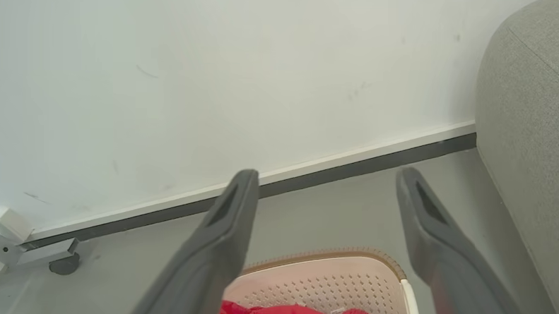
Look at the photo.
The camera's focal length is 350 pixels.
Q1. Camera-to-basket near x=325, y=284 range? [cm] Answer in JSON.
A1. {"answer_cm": 51.9}

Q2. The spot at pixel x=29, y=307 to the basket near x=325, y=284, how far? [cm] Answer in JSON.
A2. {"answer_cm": 77.6}

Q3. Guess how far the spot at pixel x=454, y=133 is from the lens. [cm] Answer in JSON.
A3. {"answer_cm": 66.5}

